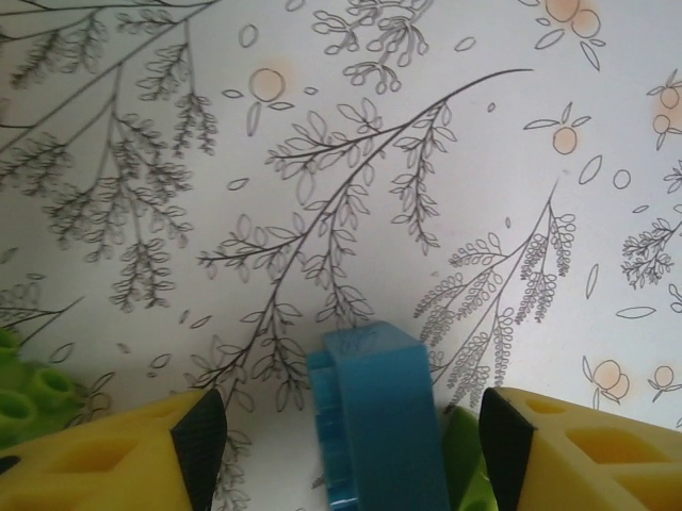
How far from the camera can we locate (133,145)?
4.16 inches

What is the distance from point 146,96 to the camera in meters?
0.106

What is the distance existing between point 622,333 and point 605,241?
0.097 feet

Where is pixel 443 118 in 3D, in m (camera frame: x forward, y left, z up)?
(0.119, -0.028, 0.040)

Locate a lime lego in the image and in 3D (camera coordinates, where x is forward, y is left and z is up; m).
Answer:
[460,467], at (0.111, -0.031, -0.057)

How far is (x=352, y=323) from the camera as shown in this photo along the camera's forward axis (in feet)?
0.376

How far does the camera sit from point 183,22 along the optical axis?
10.8cm

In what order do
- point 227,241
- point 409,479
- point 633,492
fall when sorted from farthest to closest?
point 227,241 > point 409,479 > point 633,492

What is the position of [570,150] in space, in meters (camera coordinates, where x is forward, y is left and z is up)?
(0.125, -0.069, 0.032)

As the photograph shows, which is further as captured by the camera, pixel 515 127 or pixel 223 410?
pixel 515 127

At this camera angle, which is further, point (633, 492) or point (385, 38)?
point (385, 38)

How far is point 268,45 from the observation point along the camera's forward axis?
0.111 meters

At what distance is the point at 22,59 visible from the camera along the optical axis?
101 millimetres

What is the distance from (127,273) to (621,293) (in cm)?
14.4

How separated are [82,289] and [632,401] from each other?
162mm

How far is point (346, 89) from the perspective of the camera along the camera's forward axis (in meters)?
0.114

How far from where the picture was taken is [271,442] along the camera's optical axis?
0.364ft

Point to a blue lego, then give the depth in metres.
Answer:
(379, 415), 0.085 metres

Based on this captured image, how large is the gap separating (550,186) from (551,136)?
1.5cm
